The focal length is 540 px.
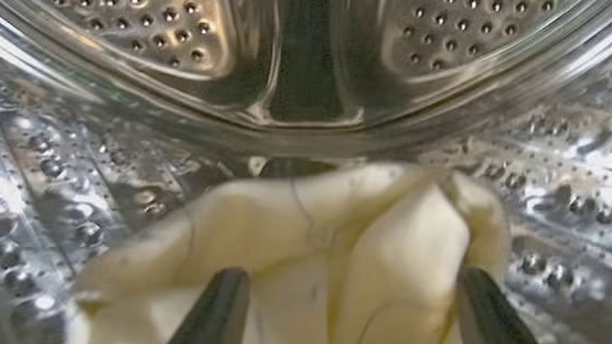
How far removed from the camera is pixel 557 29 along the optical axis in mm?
324

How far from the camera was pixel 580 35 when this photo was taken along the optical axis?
0.32 m

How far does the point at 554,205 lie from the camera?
11.22 inches

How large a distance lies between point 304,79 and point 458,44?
0.10 meters

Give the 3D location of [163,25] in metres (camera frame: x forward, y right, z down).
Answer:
(0.347, -0.086, -0.090)

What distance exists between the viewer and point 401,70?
0.36m

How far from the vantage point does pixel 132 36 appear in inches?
13.76

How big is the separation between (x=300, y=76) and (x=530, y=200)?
0.17 metres

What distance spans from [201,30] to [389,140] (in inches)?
5.57

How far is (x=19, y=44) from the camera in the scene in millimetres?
334

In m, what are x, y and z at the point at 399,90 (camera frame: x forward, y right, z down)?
(0.366, 0.065, -0.055)

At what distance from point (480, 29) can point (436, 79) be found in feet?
0.14

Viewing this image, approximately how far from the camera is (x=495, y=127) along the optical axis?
34.1 centimetres

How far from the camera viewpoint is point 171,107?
363 millimetres

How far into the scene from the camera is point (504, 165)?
1.053ft

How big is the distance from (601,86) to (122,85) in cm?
29.2

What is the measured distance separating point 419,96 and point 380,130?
0.04 metres

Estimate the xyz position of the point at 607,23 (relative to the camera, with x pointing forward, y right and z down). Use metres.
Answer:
(0.307, 0.178, -0.089)
